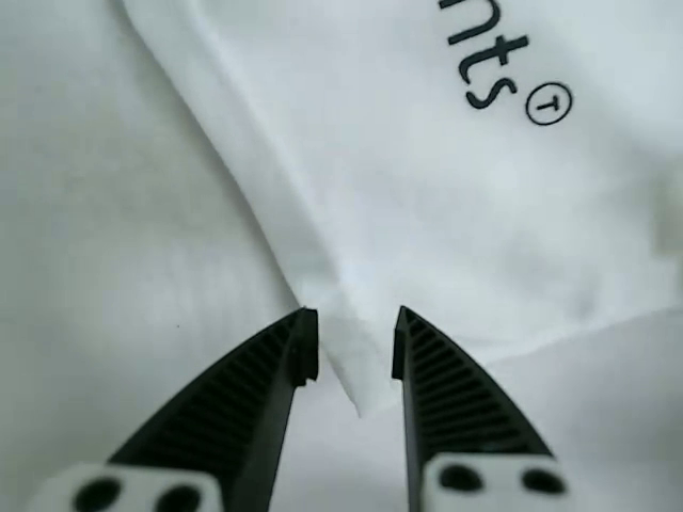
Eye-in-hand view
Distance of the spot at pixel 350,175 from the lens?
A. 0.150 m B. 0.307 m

A.

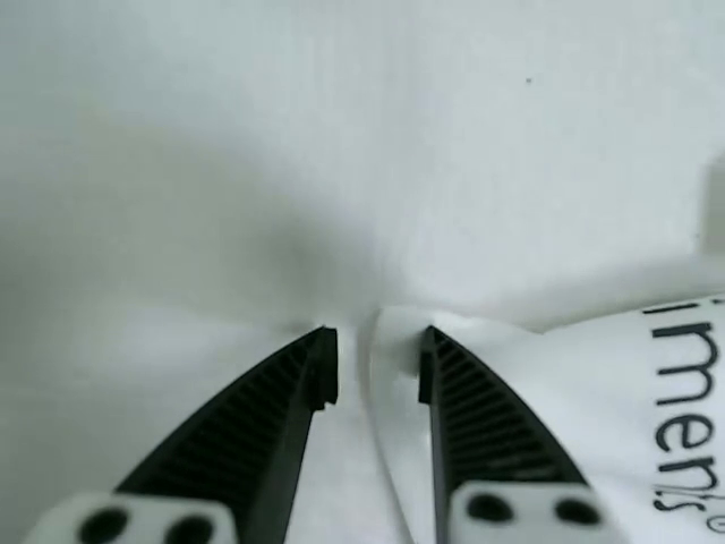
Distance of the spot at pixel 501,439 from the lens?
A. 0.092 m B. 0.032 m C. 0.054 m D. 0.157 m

A.

